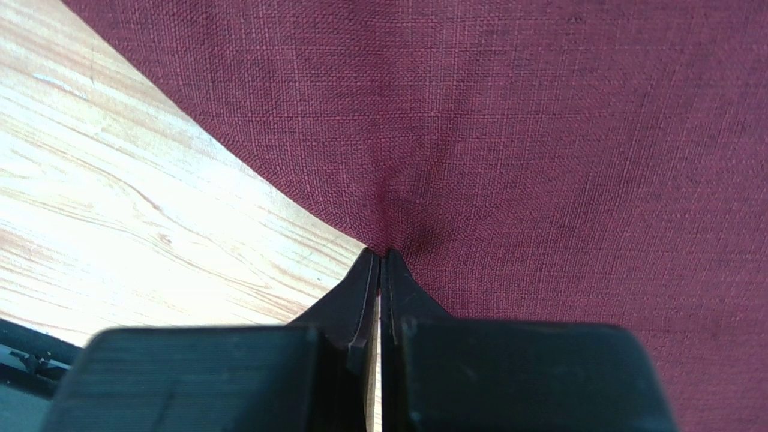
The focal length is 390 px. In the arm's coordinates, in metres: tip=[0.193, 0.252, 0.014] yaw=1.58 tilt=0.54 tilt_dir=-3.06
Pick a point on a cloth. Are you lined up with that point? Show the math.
Cloth: pixel (521, 138)
Where the gripper would land: (377, 256)
Gap right in the picture: about 0.049 m
Gap up in the picture: about 0.046 m
Picture right, in the arm's axes = (cos(yaw), sin(yaw)) = (cos(1.58), sin(1.58)) = (-0.009, 1.000)
Picture up, in the arm's axes = (-sin(yaw), cos(yaw)) = (-1.000, -0.009)
Move = gap right * picture right + gap up * picture up = 0.049 * (-0.009, 1.000) + 0.046 * (-1.000, -0.009) = (-0.046, 0.049) m
Goal = tip + move = (0.193, 0.252) + (-0.046, 0.049) = (0.147, 0.301) m
Length of the move = sqrt((-0.046)^2 + 0.049^2) = 0.067 m
Lined up (within 0.02 m)? 0.067 >= 0.02, so no
